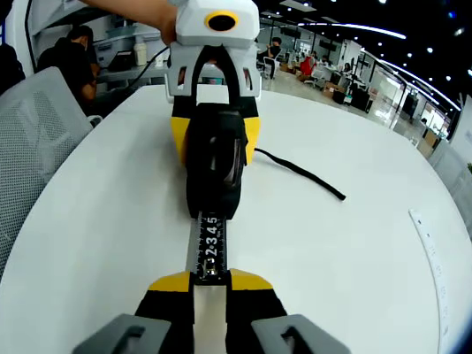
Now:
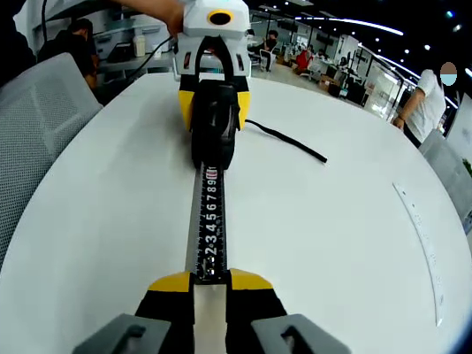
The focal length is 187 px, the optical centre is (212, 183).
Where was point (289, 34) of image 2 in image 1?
[292, 40]
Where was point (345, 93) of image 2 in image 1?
[349, 99]
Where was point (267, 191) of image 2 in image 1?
[277, 243]
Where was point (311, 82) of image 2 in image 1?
[315, 89]
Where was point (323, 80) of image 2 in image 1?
[328, 87]
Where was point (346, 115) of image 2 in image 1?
[357, 130]
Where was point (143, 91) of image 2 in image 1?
[139, 108]
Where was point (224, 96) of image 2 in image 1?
[226, 129]
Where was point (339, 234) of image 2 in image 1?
[353, 287]
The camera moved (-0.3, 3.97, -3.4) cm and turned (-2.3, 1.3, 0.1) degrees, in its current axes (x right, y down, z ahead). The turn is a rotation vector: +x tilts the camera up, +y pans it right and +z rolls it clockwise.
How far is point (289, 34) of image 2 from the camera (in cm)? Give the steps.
Match in image 1: (292, 40)
Lens distortion: too large to triangulate
Estimated depth: about 375.7 cm
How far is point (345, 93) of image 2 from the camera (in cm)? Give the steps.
Match in image 1: (349, 99)
Lens distortion: too large to triangulate
Estimated depth: about 334.3 cm
